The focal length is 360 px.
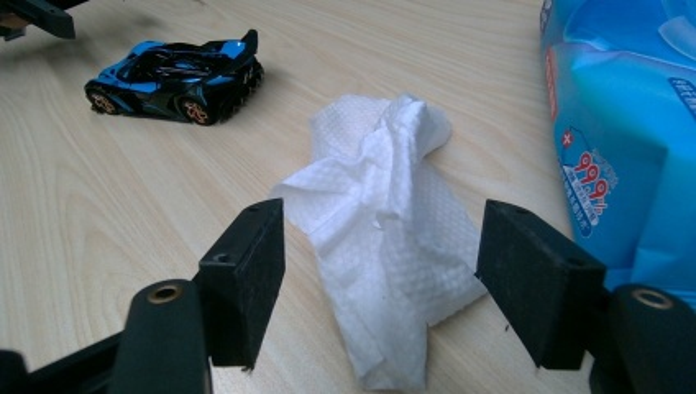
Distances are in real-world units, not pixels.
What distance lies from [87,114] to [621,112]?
1.113ft

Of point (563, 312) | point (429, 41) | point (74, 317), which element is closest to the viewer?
point (563, 312)

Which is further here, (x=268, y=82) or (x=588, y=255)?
(x=268, y=82)

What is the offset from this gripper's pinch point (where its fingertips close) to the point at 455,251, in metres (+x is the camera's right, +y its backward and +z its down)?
(0.036, -0.035, 0.016)

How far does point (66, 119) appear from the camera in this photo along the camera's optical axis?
11.03 inches

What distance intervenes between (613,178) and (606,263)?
0.029 metres

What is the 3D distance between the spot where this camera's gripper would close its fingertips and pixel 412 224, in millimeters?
17

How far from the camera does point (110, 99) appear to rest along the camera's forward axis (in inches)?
10.10

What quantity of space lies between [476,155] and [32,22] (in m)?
0.362

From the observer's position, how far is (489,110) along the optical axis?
0.669 ft

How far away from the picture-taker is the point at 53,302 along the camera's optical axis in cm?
16.9

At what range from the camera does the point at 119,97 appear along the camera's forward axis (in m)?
0.253

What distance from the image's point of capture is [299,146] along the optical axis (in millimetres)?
211

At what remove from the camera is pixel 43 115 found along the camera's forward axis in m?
0.291

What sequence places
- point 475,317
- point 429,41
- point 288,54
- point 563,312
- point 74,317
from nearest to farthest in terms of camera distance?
point 563,312 < point 475,317 < point 74,317 < point 429,41 < point 288,54

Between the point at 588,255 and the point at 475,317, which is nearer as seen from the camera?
the point at 588,255

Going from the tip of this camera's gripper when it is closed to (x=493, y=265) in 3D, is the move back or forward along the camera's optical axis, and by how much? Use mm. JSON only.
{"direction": "back", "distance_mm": 20}

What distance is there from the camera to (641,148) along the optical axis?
106 mm

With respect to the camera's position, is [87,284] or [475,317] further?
[87,284]

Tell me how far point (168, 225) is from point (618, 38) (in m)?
0.222

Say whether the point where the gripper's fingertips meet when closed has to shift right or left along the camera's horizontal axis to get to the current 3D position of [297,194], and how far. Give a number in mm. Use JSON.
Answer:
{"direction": "left", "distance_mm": 32}

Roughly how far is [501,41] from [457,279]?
0.635 feet

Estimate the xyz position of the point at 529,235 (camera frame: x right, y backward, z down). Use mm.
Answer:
(39, -77, 8)

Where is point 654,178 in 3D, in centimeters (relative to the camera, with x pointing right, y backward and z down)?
(8.7, -10.0, -0.5)

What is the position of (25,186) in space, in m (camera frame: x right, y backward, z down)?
(-0.211, -0.232, -0.007)

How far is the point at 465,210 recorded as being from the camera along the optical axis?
163 mm

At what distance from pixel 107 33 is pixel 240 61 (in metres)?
0.265
